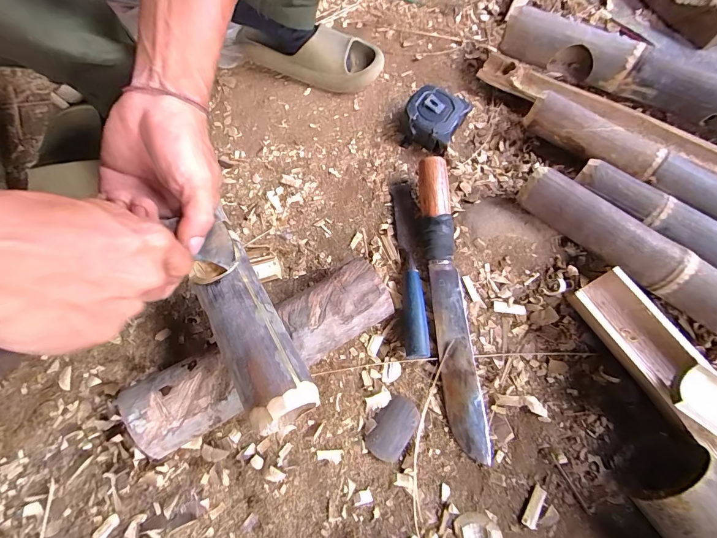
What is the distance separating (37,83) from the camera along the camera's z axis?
556 millimetres

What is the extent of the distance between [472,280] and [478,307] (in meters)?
0.03

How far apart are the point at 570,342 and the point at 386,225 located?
0.831ft

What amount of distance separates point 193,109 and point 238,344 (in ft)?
0.60

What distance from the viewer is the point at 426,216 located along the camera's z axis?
416mm

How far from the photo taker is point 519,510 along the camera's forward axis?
33.4 centimetres

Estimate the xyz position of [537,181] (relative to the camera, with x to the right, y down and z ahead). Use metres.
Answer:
(0.207, -0.101, 0.401)

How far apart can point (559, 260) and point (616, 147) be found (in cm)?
15.8

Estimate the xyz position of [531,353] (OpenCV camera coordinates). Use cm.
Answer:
(19.4, 9.5, 39.1)

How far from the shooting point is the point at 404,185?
1.546 ft

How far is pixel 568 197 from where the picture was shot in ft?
1.29

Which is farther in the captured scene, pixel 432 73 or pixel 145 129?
pixel 432 73

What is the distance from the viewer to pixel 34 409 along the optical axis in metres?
0.37

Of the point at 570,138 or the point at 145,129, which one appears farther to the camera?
the point at 570,138

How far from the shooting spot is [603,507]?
12.99 inches

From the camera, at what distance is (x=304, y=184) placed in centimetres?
48.0

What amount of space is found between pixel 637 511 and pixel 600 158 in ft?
1.26

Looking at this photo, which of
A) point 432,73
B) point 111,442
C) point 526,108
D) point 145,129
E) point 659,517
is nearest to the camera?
point 145,129

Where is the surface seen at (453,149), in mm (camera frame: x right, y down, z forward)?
(135, -171, 497)

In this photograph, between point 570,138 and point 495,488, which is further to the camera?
point 570,138

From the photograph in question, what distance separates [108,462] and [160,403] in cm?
11.4

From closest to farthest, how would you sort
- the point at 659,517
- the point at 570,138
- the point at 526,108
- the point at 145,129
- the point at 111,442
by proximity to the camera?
1. the point at 145,129
2. the point at 659,517
3. the point at 111,442
4. the point at 570,138
5. the point at 526,108

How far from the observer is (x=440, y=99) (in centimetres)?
47.9
